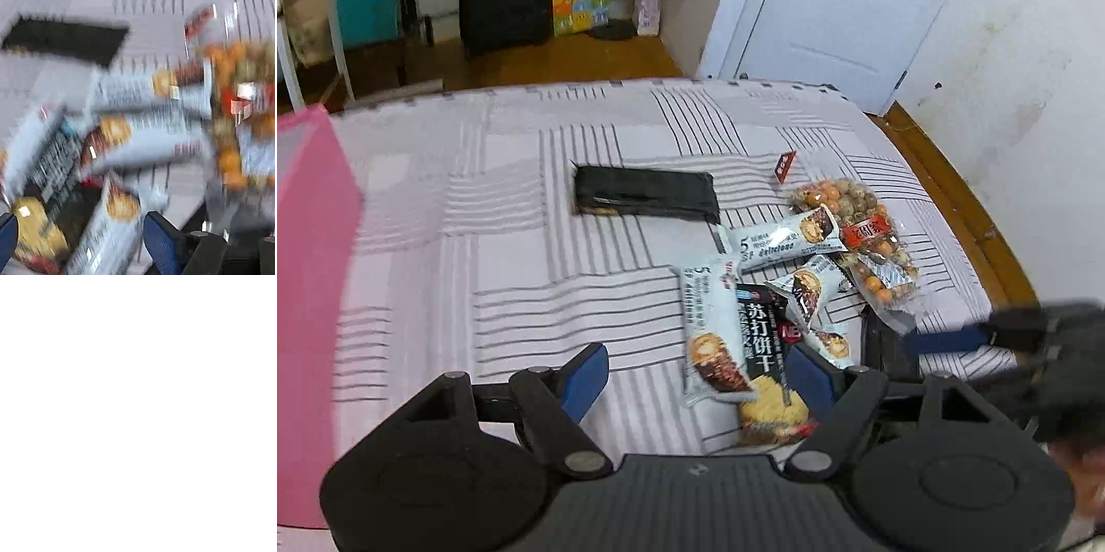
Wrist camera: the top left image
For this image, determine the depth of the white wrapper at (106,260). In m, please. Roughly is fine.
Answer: approx. 0.21 metres
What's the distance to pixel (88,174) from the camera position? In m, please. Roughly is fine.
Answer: approx. 0.23 metres
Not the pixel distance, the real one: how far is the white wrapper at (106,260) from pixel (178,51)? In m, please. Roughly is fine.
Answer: approx. 0.20 metres
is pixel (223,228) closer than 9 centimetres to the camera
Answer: no
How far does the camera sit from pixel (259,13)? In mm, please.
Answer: approx. 340 millimetres
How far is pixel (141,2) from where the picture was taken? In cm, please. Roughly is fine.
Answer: approx. 36 centimetres
